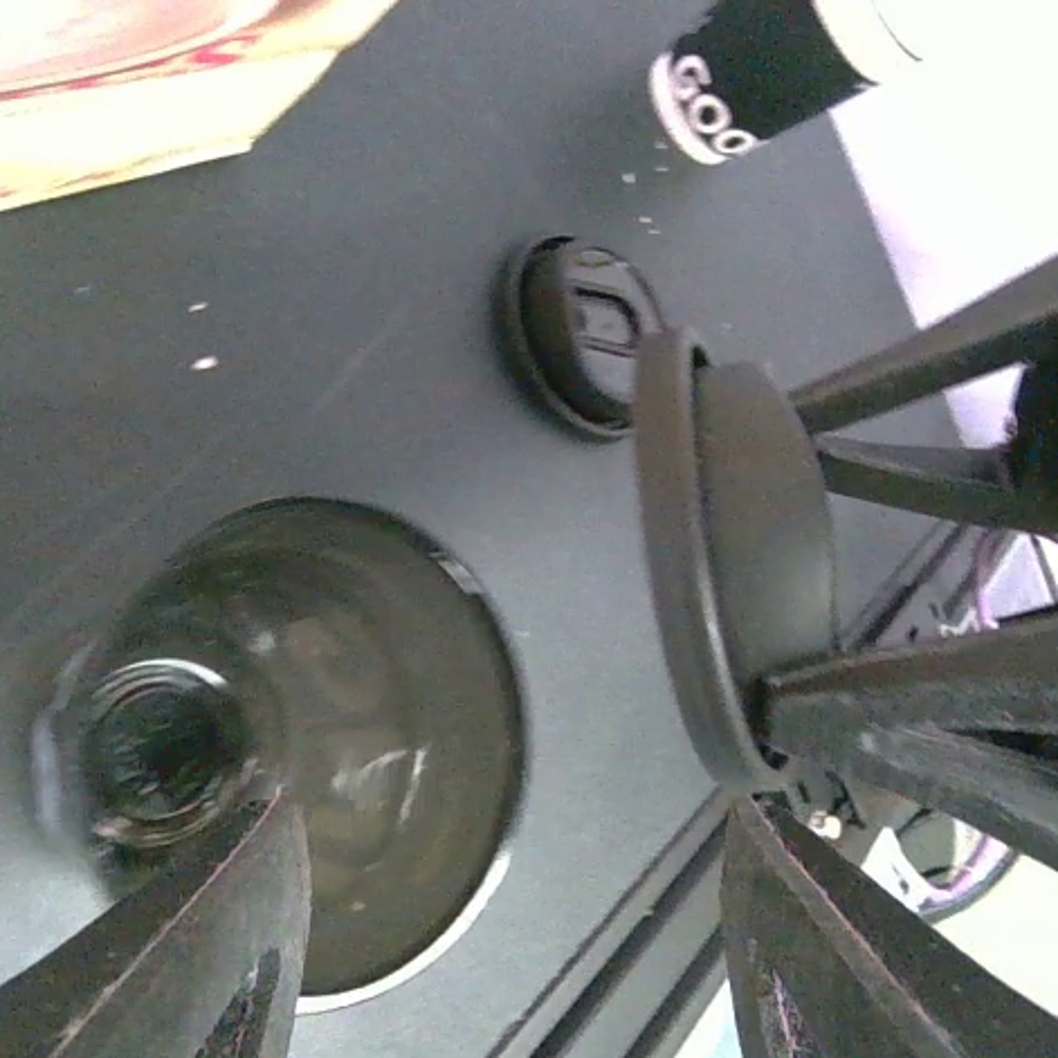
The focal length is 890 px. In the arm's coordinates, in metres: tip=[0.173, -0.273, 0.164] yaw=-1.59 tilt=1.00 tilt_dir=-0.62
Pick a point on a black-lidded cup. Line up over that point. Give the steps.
Black-lidded cup: at (762, 66)
Going straight down, the gripper lands at: (87, 841)
Error right in the image: about 0.223 m
Error up in the image: about 0.339 m
Image right, in the arm's axes = (cos(yaw), sin(yaw)) = (cos(-1.59), sin(-1.59)) = (-0.019, -1.000)
Image up, in the arm's axes = (-sin(yaw), cos(yaw)) = (1.000, -0.019)
Move = error right * image right + error up * image up = 0.223 * (-0.019, -1.000) + 0.339 * (1.000, -0.019) = (0.335, -0.229) m
Goal = tip + move = (0.173, -0.273) + (0.335, -0.229) = (0.508, -0.502) m
Length of the move = sqrt(0.335^2 + (-0.229)^2) = 0.406 m
Lined up to begin with (within 0.02 m)? 0.406 >= 0.02, so no
